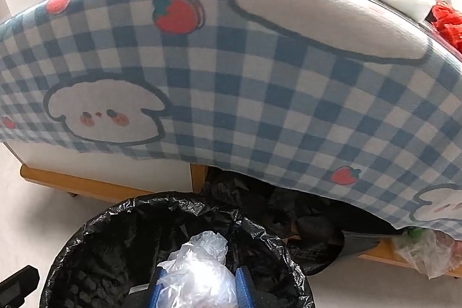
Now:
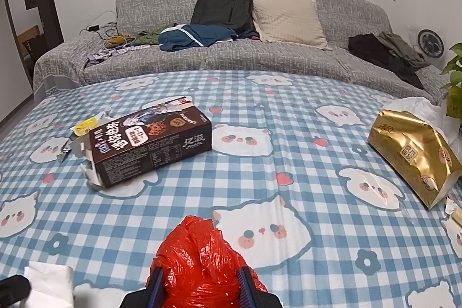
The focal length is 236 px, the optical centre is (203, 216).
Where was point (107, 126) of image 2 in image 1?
out of view
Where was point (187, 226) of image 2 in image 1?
moved
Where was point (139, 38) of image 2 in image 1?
out of view
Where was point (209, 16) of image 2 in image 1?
out of view
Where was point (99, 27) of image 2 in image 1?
out of view
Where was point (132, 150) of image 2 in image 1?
out of view
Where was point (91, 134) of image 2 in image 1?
out of view
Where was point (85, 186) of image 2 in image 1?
out of view
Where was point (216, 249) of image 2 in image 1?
moved
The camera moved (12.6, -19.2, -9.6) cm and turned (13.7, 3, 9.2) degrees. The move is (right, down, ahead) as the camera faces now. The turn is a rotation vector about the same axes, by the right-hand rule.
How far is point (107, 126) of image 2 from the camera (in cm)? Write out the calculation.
Match in image 1: out of view, so can't triangulate
Estimated depth ≈ 28.8 cm
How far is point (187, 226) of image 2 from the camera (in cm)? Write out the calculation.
Match in image 1: it moved, so can't triangulate
Estimated depth ≈ 13.3 cm
